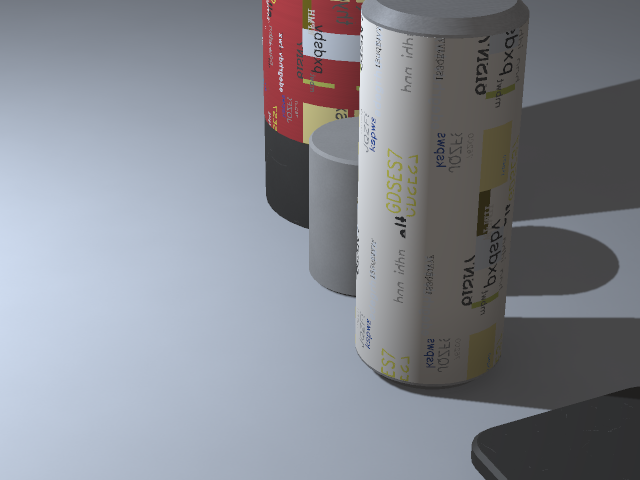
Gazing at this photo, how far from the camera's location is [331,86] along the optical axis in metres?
0.511

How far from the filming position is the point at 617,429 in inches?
15.92

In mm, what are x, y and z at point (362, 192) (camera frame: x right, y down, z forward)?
(14, -16, 419)

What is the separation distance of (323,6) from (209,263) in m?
0.115

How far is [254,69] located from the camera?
0.725 m

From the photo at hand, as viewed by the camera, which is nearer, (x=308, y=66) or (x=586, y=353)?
(x=586, y=353)

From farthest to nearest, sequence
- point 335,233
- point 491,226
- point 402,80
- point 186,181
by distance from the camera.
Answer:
point 186,181
point 335,233
point 491,226
point 402,80

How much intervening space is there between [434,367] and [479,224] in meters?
0.055

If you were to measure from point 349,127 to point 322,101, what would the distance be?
0.082ft

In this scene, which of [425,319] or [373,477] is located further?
[425,319]

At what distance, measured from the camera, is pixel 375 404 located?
16.95 inches

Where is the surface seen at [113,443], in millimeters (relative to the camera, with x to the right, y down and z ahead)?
(-68, 67, 411)

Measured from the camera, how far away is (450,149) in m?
0.392

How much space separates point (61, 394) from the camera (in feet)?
1.428

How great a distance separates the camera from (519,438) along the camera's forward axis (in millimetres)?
400

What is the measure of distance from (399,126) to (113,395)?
5.43 inches

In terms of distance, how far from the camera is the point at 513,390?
0.438 m

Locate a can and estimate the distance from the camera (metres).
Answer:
[436, 185], 0.398 metres
